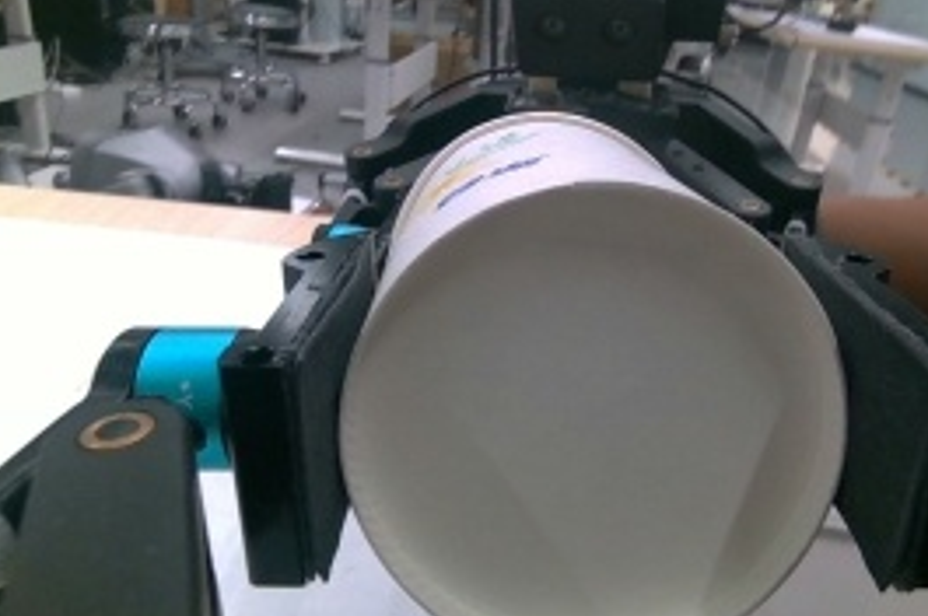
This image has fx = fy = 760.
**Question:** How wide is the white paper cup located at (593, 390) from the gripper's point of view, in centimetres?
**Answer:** 6 centimetres

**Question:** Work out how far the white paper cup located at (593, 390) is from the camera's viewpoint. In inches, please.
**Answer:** I'd estimate 3 inches.

